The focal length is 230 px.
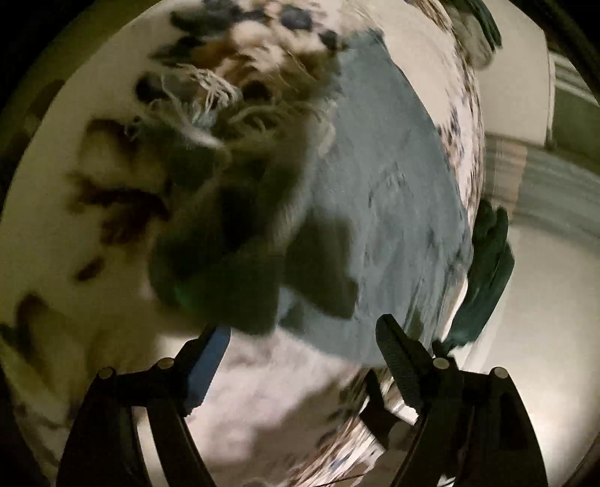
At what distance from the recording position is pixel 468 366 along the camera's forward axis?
4.570ft

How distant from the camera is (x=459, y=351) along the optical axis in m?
1.478

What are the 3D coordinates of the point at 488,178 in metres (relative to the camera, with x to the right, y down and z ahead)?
(1.562, -0.638, 1.368)

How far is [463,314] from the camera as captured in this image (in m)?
1.219

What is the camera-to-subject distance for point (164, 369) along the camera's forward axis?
69mm

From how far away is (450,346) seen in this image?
60.44 inches

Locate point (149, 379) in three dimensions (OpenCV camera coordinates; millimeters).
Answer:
(-57, 47, 63)

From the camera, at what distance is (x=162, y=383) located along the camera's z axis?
0.203ft

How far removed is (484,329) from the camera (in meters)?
1.423

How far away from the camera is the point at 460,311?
1.204 meters

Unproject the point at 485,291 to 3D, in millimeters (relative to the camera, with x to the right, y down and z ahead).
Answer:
(1202, 241, 1134)

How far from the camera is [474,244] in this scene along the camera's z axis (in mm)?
1087
